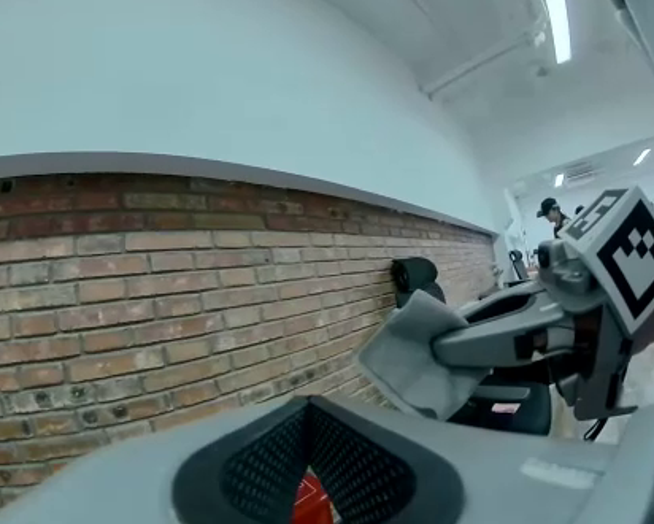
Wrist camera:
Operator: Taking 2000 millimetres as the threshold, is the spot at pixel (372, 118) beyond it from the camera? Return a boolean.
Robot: false
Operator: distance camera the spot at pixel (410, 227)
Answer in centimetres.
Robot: 142.4 centimetres
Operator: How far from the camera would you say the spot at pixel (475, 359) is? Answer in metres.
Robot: 0.162 metres
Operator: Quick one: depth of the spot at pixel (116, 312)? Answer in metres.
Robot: 0.432 metres
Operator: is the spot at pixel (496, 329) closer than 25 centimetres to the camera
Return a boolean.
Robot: true
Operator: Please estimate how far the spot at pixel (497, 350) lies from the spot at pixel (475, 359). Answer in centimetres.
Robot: 2.0 centimetres
